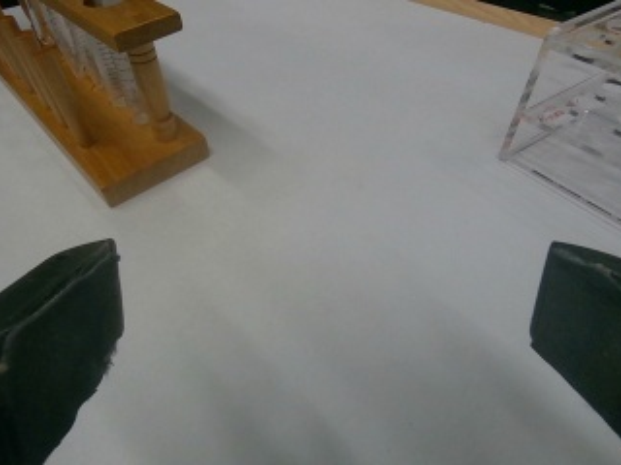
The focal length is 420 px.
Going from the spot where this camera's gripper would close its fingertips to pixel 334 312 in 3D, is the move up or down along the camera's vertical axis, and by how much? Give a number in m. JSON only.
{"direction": "down", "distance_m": 0.028}

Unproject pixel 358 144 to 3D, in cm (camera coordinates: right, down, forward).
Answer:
(2.9, -5.5, 26.5)

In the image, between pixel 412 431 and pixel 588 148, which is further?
pixel 588 148

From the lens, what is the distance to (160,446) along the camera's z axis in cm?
14.5

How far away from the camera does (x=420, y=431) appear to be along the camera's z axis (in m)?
0.150

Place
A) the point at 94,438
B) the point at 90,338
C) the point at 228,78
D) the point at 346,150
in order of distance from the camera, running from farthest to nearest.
the point at 228,78, the point at 346,150, the point at 94,438, the point at 90,338

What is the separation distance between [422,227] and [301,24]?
0.271 metres

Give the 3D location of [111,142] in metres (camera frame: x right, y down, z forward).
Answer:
(-0.119, -0.054, 0.244)

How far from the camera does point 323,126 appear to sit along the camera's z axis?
10.97 inches

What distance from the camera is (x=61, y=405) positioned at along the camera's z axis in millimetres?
64

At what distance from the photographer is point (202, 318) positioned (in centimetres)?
18.0

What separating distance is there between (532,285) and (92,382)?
18.1cm

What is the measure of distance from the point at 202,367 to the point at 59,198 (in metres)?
0.143

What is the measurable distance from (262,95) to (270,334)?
19.5 centimetres

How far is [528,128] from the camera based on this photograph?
23.7cm

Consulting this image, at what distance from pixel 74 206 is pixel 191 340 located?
11.7cm

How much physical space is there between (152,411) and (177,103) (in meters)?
0.224

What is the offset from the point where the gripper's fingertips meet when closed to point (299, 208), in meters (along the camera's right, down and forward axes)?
(-0.007, -0.019, 0.113)

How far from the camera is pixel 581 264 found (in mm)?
78

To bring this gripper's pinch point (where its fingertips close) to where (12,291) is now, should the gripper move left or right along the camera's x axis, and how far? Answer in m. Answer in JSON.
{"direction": "left", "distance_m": 0.049}

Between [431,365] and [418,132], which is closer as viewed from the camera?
[431,365]

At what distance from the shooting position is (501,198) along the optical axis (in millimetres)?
230

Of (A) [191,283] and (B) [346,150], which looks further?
(B) [346,150]

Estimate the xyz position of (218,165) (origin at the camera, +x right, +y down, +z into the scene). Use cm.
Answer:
(-5.6, -4.0, 25.2)

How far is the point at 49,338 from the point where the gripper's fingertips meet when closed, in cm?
6.7

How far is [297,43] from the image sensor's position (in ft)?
1.197

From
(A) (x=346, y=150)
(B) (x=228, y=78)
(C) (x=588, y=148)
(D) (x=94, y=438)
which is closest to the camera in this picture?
(D) (x=94, y=438)
